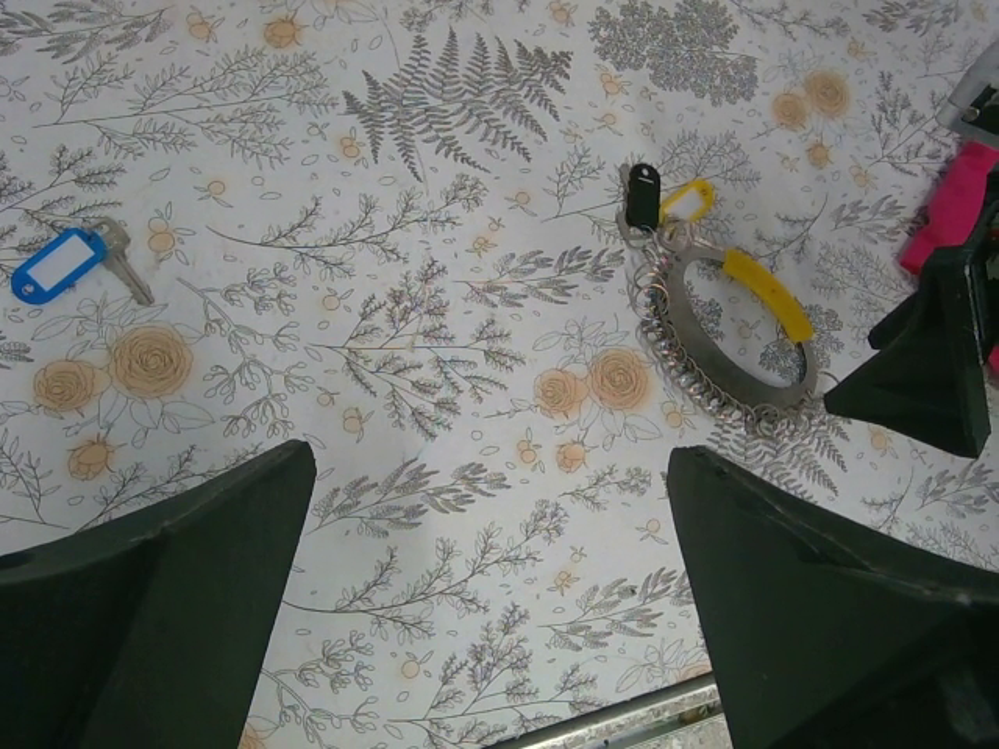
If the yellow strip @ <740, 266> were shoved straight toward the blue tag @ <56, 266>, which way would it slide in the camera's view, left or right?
Left.
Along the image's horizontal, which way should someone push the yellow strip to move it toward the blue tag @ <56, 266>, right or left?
Left.
